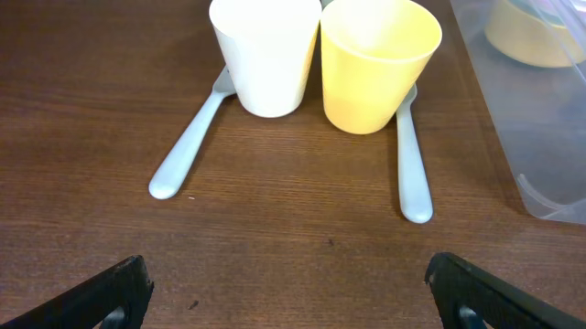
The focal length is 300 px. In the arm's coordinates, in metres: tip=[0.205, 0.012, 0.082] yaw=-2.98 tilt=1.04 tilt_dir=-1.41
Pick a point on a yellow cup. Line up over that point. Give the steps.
Yellow cup: at (381, 33)
Spot straight below the gripper: (290, 312)
Offset right in the picture ≈ 0.065 m
Offset up in the picture ≈ 0.183 m
Picture right, in the arm's axes = (cos(yaw), sin(yaw)) = (cos(-2.98), sin(-2.98)) = (-0.987, -0.161)
Picture up, in the arm's axes = (-sin(yaw), cos(yaw)) = (0.161, -0.987)
Move = offset right · picture right + offset up · picture up = 0.065 · (-0.987, -0.161) + 0.183 · (0.161, -0.987) = (-0.035, -0.191) m
Target = tip + move = (0.205, 0.012) + (-0.035, -0.191) = (0.170, -0.179) m
Length of the move = √((-0.035)² + (-0.191)²) = 0.194 m
Lined up before the move (within 0.02 m)? 0.194 ≥ 0.02, so no
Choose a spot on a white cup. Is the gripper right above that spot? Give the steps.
White cup: at (269, 67)
Spot straight below the gripper: (290, 312)
Offset right in the picture ≈ -0.016 m
Offset up in the picture ≈ 0.141 m
Picture right, in the arm's axes = (cos(yaw), sin(yaw)) = (cos(-2.98), sin(-2.98)) = (-0.987, -0.161)
Picture up, in the arm's axes = (-sin(yaw), cos(yaw)) = (0.161, -0.987)
Move = offset right · picture right + offset up · picture up = -0.016 · (-0.987, -0.161) + 0.141 · (0.161, -0.987) = (0.038, -0.137) m
Target = tip + move = (0.205, 0.012) + (0.038, -0.137) = (0.243, -0.125) m
Length of the move = √(0.038² + (-0.137)²) = 0.142 m
Lined up (within 0.02 m)? 0.142 ≥ 0.02, so no
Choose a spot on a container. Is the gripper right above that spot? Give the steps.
Container: at (524, 35)
Spot straight below the gripper: (290, 312)
Offset right in the picture ≈ 0.210 m
Offset up in the picture ≈ 0.225 m
Picture right, in the arm's axes = (cos(yaw), sin(yaw)) = (cos(-2.98), sin(-2.98)) = (-0.987, -0.161)
Picture up, in the arm's axes = (-sin(yaw), cos(yaw)) = (0.161, -0.987)
Move = offset right · picture right + offset up · picture up = 0.210 · (-0.987, -0.161) + 0.225 · (0.161, -0.987) = (-0.171, -0.256) m
Target = tip + move = (0.205, 0.012) + (-0.171, -0.256) = (0.034, -0.244) m
Length of the move = √((-0.171)² + (-0.256)²) = 0.308 m
Lined up (within 0.02 m)? 0.308 ≥ 0.02, so no
